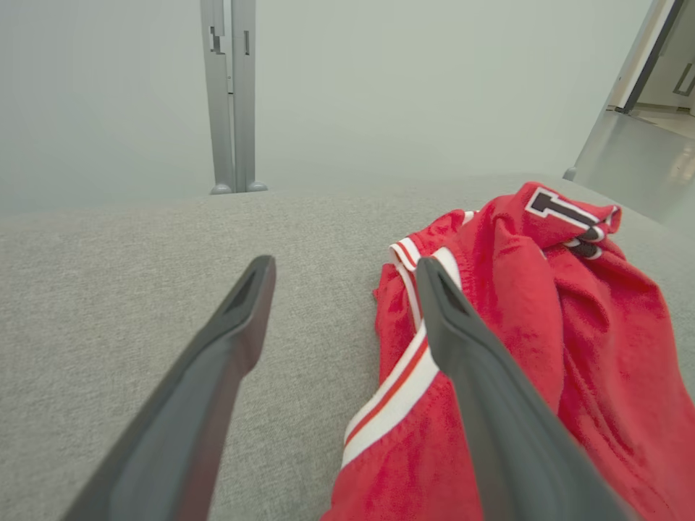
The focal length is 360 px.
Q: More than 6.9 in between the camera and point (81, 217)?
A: yes
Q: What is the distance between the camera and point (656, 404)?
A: about 17.7 cm
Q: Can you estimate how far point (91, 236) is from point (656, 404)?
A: about 38.8 cm
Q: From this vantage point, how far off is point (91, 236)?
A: about 27.7 cm
